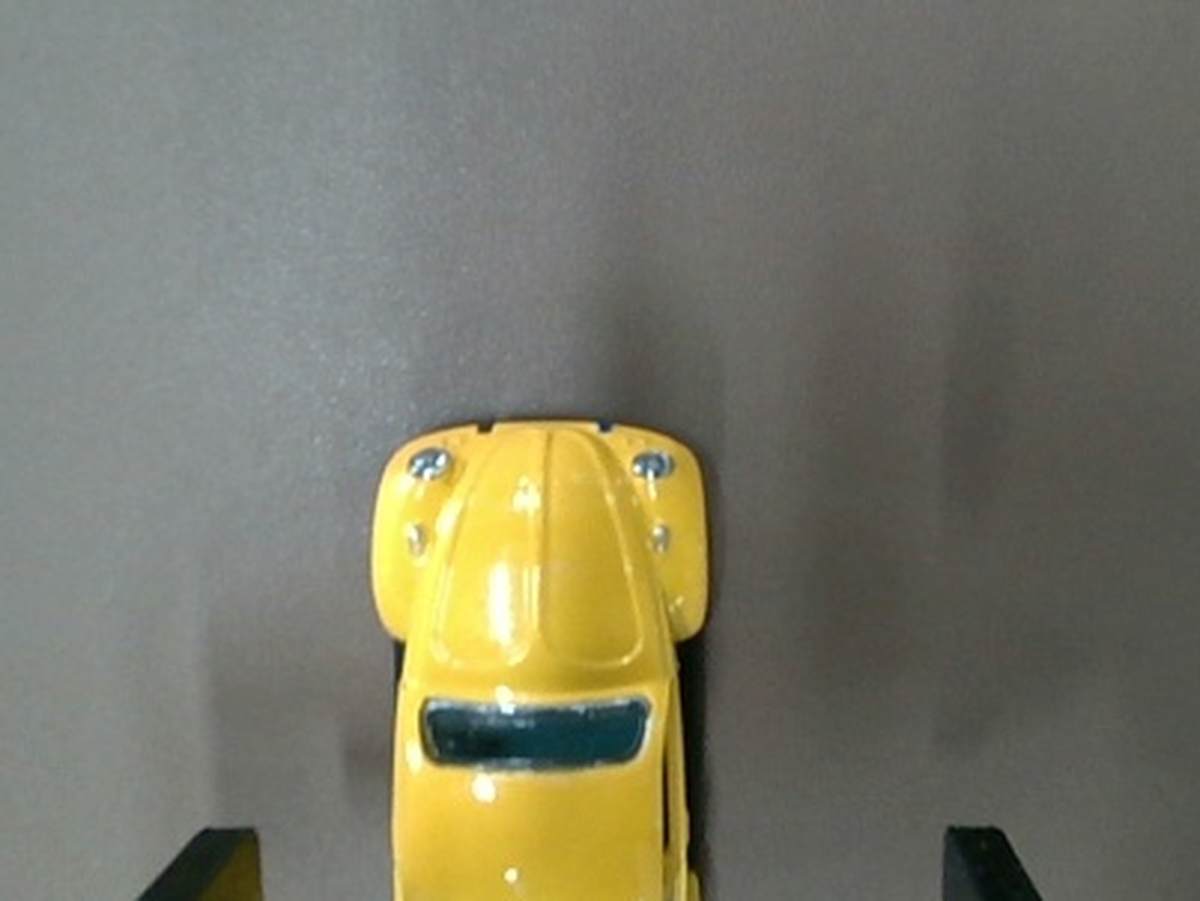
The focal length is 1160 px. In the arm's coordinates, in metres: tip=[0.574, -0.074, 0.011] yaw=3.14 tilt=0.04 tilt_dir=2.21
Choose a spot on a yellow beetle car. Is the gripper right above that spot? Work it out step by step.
Yellow beetle car: pixel (535, 774)
Going straight down, the gripper lands at: (605, 849)
Gap right in the image ≈ -0.007 m
Gap up in the image ≈ 0.018 m
Image right, in the arm's axes = (cos(yaw), sin(yaw)) = (cos(3.14), sin(3.14)) = (-1.000, 0.002)
Image up, in the arm's axes = (-sin(yaw), cos(yaw)) = (-0.002, -1.000)
Move = gap right × image right + gap up × image up = -0.007 × (-1.000, 0.002) + 0.018 × (-0.002, -1.000) = (0.007, -0.018) m
Target = tip + move = (0.574, -0.074) + (0.007, -0.018) = (0.581, -0.092) m
Length of the move = √(0.007² + (-0.018)²) = 0.019 m
Lined up (within 0.02 m)? 0.019 < 0.02, so yes
